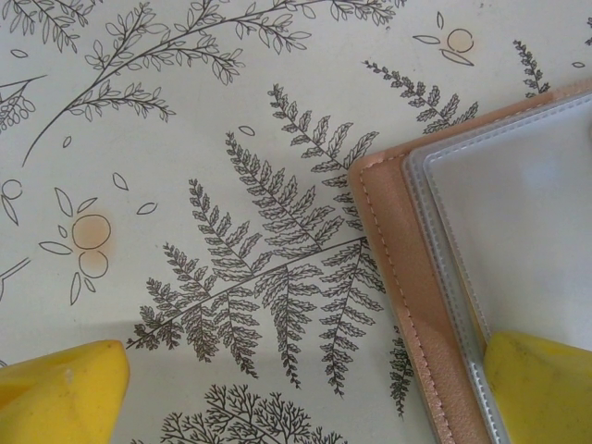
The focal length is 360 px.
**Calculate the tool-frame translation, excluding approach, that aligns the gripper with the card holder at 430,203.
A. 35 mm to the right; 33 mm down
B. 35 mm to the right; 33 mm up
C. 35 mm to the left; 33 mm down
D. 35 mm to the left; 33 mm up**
B

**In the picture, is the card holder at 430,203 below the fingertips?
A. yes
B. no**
B

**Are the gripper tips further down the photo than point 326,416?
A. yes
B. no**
B

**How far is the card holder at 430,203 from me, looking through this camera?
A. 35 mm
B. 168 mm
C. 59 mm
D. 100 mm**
D

